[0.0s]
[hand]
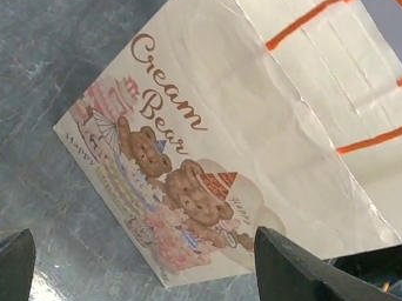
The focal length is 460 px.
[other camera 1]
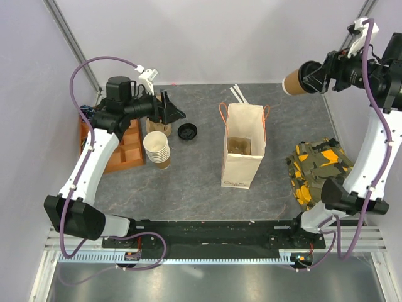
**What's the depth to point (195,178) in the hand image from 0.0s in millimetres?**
359 millimetres

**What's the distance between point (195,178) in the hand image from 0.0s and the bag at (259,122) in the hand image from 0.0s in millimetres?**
81 millimetres

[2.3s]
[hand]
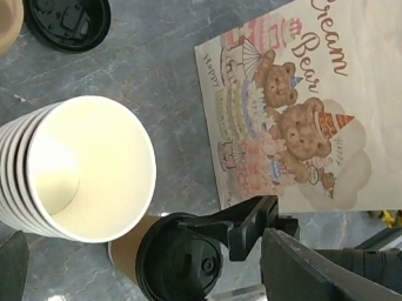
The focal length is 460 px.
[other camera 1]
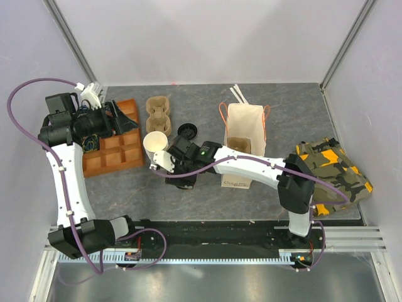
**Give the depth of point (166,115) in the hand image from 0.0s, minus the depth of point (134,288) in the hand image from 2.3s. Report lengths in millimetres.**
-140 millimetres

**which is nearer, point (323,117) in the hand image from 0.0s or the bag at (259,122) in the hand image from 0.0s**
the bag at (259,122) in the hand image from 0.0s

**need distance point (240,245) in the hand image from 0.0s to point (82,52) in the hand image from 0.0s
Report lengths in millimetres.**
293 millimetres

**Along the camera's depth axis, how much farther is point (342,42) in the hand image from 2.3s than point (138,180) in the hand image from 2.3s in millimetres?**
121 millimetres

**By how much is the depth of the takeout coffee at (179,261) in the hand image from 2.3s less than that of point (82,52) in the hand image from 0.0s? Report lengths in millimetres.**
127 millimetres

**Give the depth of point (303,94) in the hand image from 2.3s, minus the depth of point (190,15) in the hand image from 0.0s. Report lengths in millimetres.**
170 millimetres

